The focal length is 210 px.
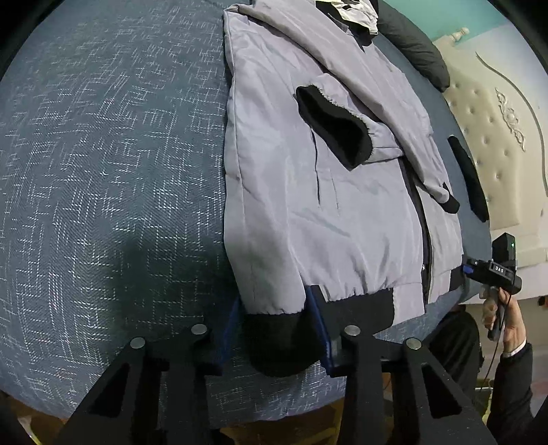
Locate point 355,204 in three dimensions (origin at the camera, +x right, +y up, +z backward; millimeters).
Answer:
(64, 22, -161)

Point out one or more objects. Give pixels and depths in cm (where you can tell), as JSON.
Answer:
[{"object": "blue woven bedspread", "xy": [102, 170], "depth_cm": 8.7}, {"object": "light grey jacket", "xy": [308, 191], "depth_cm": 14.0}, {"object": "black strip", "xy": [467, 178]}, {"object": "cream padded headboard", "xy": [496, 136]}]

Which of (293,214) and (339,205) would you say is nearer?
(293,214)

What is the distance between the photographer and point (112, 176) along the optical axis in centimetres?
9.0

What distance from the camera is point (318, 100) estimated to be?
154 millimetres

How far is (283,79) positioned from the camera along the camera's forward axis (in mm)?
150

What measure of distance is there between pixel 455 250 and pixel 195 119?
412 mm

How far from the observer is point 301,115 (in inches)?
6.11

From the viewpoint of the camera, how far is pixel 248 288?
10.4 centimetres

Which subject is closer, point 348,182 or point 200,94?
point 200,94

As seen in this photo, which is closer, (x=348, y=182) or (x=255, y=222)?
(x=255, y=222)

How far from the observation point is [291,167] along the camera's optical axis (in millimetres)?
139

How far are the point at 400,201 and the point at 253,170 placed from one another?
17.4 cm

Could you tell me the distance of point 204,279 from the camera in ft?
0.354

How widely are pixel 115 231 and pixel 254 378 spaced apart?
117mm

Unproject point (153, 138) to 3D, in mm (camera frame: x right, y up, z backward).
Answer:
(-75, 58, -105)

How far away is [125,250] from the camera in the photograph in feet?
0.294

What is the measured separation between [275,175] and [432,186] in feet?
0.901
